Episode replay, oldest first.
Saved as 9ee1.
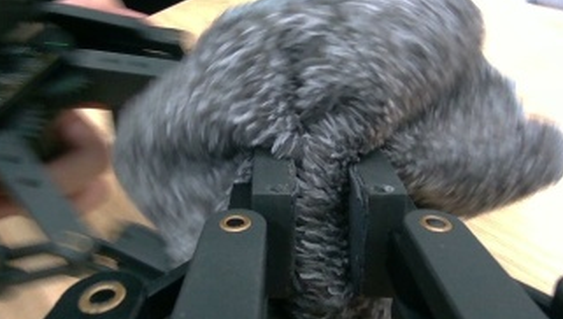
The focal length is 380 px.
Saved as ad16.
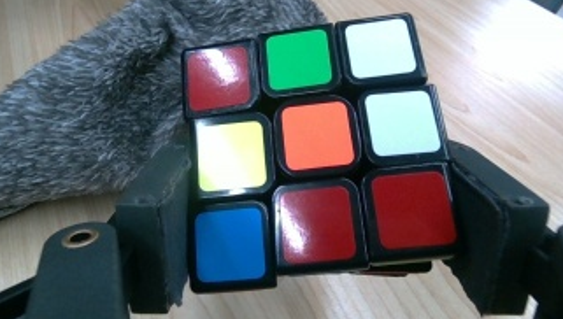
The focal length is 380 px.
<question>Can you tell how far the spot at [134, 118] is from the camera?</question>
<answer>17.2 cm</answer>
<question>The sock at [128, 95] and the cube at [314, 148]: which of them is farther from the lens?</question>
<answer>the sock</answer>
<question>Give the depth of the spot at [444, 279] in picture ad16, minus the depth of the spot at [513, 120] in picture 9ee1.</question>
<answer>7.6 cm</answer>
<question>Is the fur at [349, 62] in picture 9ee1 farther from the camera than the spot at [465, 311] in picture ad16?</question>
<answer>no</answer>
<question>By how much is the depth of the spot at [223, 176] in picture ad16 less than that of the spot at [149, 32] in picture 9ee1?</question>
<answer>6.1 cm</answer>
